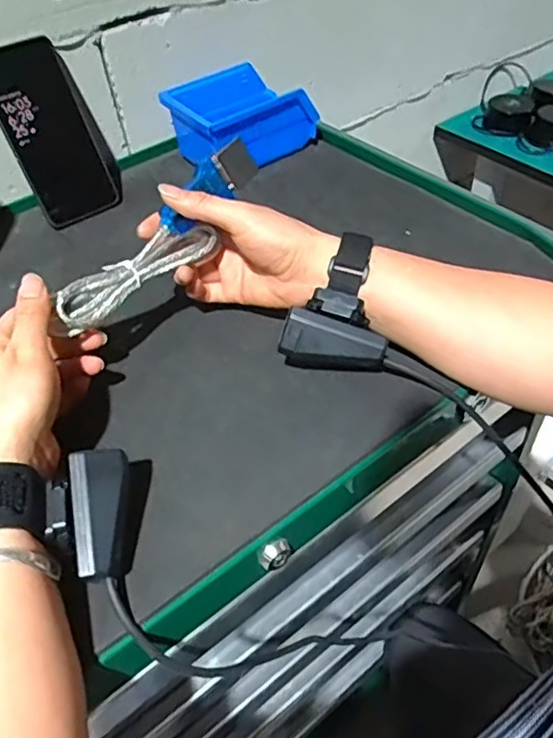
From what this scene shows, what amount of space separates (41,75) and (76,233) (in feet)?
0.483

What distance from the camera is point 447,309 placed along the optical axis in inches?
15.21

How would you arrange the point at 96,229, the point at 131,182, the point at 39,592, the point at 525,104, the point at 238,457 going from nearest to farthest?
the point at 39,592
the point at 238,457
the point at 96,229
the point at 131,182
the point at 525,104

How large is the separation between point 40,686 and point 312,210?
47.0 centimetres

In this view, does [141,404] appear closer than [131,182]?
Yes

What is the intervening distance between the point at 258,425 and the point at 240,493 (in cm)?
5.4

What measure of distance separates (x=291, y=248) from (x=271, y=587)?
0.751 feet

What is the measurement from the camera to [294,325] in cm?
38.7

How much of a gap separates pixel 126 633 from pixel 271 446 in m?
0.140

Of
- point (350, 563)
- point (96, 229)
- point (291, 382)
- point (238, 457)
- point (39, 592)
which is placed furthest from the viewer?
point (96, 229)

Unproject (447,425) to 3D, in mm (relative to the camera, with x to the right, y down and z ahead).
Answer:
(127, 42, 431)

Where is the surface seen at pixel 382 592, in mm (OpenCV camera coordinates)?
(105, 221, 576)

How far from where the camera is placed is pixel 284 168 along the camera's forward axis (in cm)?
64.5

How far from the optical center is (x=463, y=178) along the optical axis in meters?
1.040

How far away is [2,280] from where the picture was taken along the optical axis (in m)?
0.545

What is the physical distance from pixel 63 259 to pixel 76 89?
0.190 metres

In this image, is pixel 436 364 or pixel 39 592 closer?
pixel 39 592

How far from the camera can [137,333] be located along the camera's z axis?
1.574ft

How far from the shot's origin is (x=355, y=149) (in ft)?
2.089

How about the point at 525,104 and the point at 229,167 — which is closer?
the point at 229,167

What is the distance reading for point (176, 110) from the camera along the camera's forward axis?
62.1 cm

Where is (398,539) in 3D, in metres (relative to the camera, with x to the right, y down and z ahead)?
(0.112, 0.156, 0.532)

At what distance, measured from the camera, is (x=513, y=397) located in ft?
1.269
